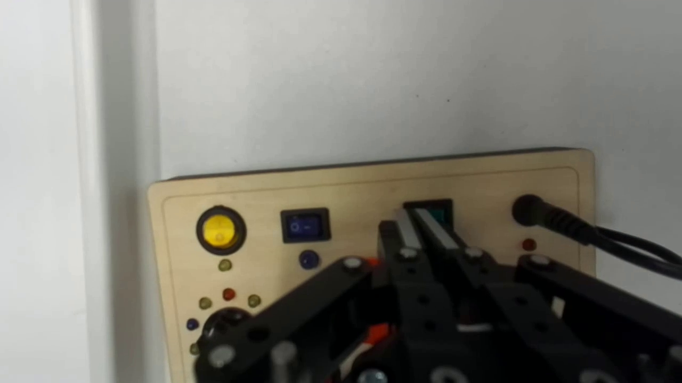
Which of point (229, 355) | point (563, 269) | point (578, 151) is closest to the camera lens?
point (229, 355)

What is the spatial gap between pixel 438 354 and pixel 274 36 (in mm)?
164

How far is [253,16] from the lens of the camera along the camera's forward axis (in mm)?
190

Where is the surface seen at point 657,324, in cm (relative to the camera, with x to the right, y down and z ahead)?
(7.9, 3.3, 9.8)

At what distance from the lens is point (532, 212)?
0.154 metres

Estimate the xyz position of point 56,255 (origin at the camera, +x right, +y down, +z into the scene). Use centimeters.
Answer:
(-15.7, 3.5, 21.6)

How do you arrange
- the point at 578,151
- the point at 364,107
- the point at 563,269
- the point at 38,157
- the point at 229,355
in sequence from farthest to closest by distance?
the point at 38,157
the point at 364,107
the point at 578,151
the point at 563,269
the point at 229,355

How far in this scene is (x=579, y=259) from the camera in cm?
16.4

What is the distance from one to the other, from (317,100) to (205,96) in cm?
5.7

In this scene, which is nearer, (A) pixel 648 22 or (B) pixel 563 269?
(B) pixel 563 269

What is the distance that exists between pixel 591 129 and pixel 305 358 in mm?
170

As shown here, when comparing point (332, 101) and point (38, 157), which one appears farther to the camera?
point (38, 157)

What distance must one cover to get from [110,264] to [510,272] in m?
0.181

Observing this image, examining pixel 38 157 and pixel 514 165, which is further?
pixel 38 157

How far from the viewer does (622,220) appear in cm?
18.7

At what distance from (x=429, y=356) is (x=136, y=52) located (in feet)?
0.647

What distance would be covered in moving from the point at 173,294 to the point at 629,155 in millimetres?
221

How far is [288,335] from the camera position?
0.090m

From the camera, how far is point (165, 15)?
7.62 inches

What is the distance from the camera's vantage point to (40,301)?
0.220 metres

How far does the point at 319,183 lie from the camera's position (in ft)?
0.546

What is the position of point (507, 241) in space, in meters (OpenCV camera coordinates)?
(0.070, 0.021, 0.164)

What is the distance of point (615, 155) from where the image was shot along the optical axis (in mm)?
184
